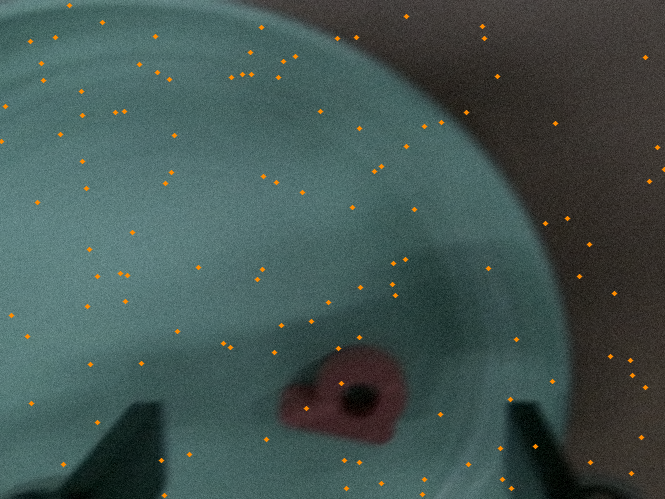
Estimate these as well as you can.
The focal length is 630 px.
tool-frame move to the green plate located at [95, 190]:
Left by 59 millimetres / up by 61 millimetres / back by 3 millimetres
